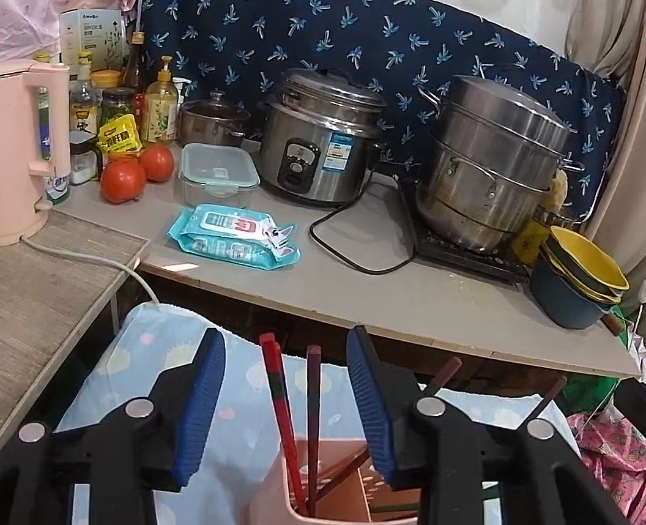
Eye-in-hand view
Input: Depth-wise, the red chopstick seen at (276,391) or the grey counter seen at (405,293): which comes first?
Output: The red chopstick.
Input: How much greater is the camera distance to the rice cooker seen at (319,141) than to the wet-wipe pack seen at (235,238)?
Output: 0.147 m.
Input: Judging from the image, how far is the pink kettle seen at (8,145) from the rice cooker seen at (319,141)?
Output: 0.538 m.
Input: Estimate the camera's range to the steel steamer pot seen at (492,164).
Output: 0.624 m.
